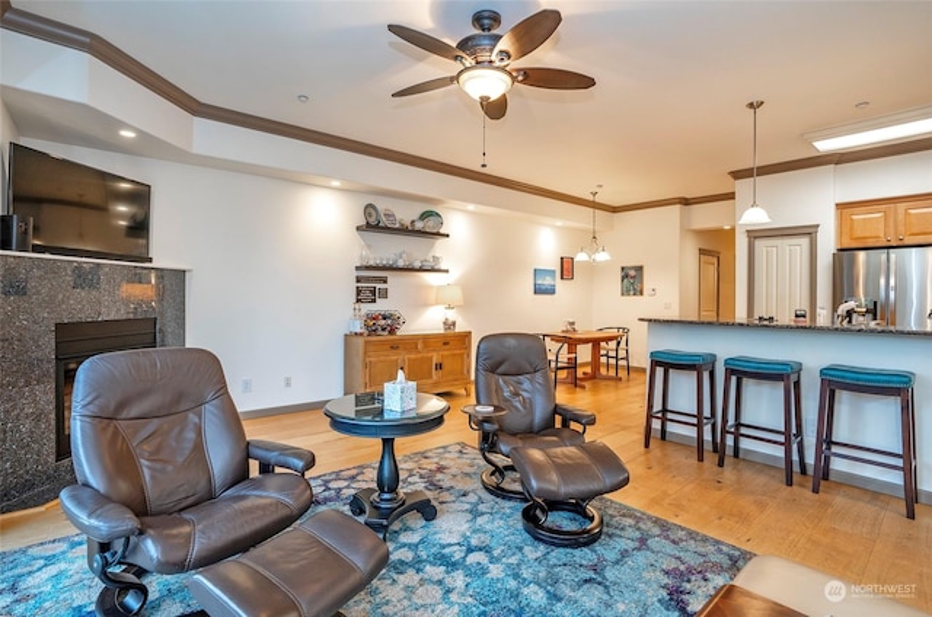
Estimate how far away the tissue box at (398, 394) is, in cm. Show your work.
Endpoints: (383, 397), (417, 397)
Physical size ≈ 18.8 cm
Size in pixels = 417 - 383 = 34 px
Focal length ≈ 470 px
Distance from the camera = focal length × physical size / size in pixels = 470 × 18.8 / 34 = 259.9 cm
